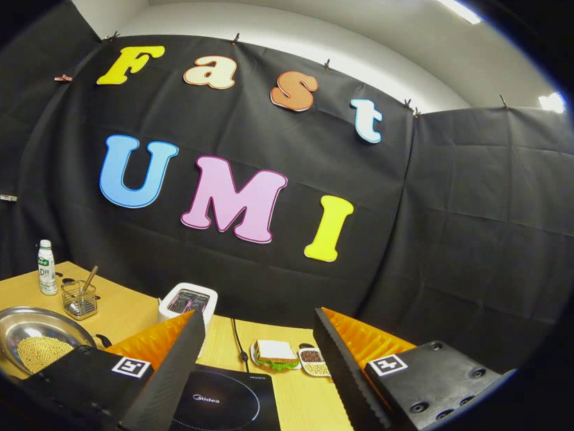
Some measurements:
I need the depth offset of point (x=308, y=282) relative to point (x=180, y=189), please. 13.3 cm
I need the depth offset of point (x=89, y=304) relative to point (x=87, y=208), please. -24.3 cm
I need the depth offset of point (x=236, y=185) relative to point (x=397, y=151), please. -24.5 cm
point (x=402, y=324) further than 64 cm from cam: Yes
